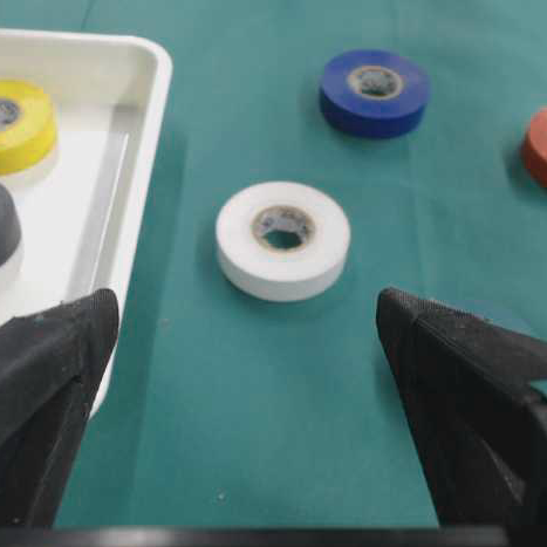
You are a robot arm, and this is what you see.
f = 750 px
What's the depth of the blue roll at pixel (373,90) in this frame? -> ~51.9 cm
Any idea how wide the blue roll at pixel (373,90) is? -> ~7.4 cm
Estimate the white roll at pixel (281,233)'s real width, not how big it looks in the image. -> ~7.4 cm
